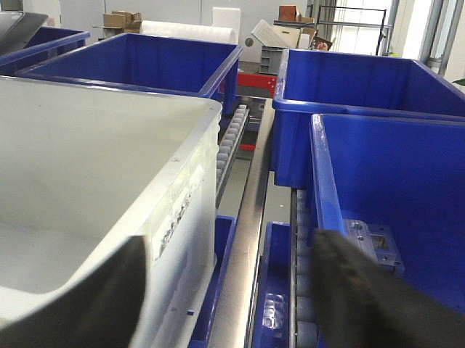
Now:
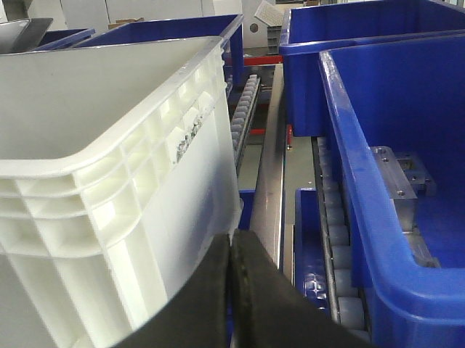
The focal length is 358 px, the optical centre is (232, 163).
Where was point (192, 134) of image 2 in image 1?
[179, 218]
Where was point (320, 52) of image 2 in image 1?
[313, 115]
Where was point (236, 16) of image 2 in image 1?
[234, 47]
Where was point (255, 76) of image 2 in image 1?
[244, 107]
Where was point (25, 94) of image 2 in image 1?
[8, 121]
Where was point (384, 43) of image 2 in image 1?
[375, 117]
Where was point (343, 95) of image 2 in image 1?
[330, 181]
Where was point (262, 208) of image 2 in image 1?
[235, 270]
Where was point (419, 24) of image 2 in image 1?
[408, 86]
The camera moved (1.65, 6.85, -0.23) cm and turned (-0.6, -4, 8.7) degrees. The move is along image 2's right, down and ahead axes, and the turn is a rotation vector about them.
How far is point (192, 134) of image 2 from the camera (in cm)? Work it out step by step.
Same point in image 1: (179, 218)
Lens distortion: small
With the camera's turn undone = (179, 218) rotated by (0.6, 4, -8.7) degrees = (213, 219)
Disparity in y = 219 - 134 = 85 px
Pixels from centre = 219 - 163 = 56 px
Depth = (focal length × move down - pixels from centre × move ahead) / disparity = (358 × 6.85 - 56 × (-0.23)) / 85 = (2452.3 - (-12.88)) / 85 = 2465.18 / 85 = 29.0 cm
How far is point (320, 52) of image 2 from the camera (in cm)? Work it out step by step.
Same point in image 1: (313, 115)
Lens distortion: small
With the camera's turn undone = (313, 115) rotated by (0.6, 4, -8.7) degrees = (331, 96)
Disparity in y = 96 - 52 = 44 px
Pixels from centre = 96 - 163 = -67 px
Depth = (focal length × move down - pixels from centre × move ahead) / disparity = (358 × 6.85 - (-67) × (-0.23)) / 44 = (2452.3 - 15.41) / 44 = 2436.89 / 44 = 55.4 cm
